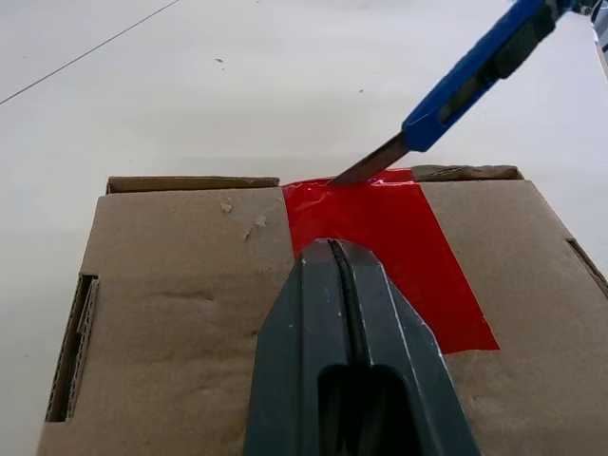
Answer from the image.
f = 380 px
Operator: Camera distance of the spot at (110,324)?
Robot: 8.9 cm
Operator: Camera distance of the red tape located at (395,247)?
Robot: 11.3 cm
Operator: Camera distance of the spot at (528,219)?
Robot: 12.5 cm
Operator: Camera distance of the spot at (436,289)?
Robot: 10.4 cm
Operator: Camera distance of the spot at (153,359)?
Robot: 8.5 cm
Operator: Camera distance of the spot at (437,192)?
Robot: 12.9 cm
